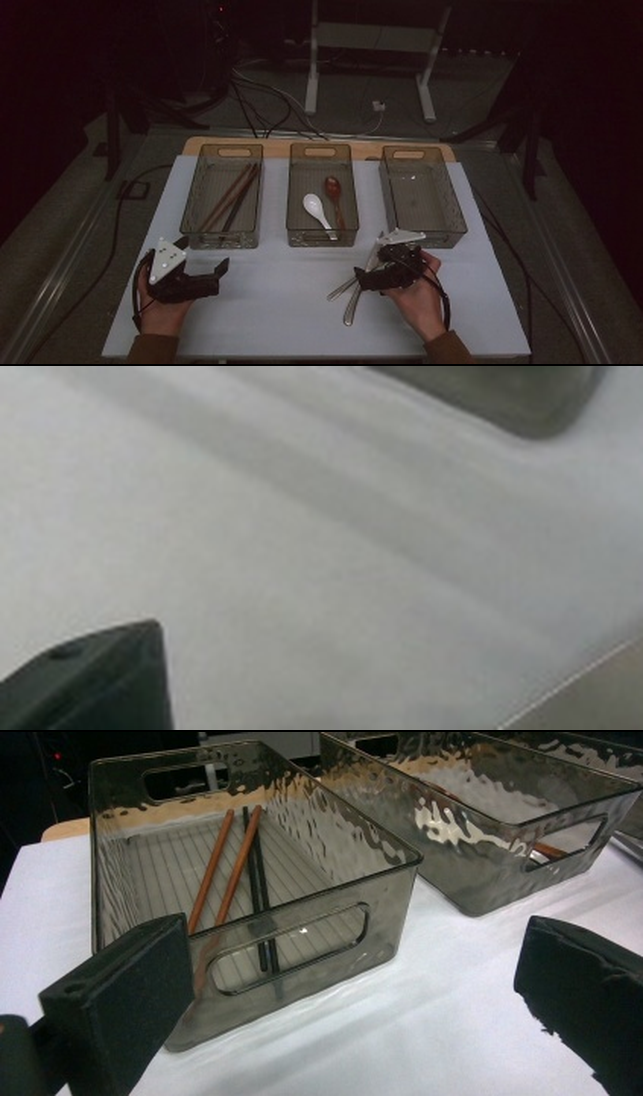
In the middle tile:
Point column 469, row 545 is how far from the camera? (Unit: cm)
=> 15.7 cm
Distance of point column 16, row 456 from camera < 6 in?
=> No
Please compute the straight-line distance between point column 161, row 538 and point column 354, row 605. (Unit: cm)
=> 4.3 cm
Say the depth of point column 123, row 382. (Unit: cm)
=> 19.2 cm
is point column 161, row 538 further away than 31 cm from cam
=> No
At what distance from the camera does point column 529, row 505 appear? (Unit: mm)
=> 158 mm
